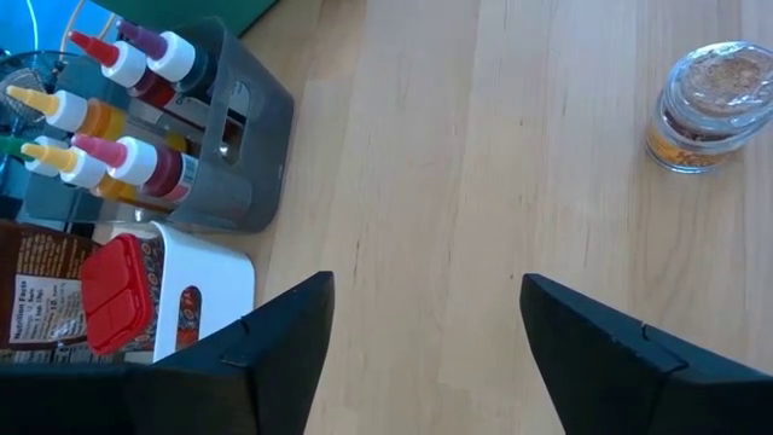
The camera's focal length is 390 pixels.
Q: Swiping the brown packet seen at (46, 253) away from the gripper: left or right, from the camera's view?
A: Left.
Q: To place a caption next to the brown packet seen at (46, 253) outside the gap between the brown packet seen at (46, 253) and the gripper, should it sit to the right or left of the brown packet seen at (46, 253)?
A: Left.
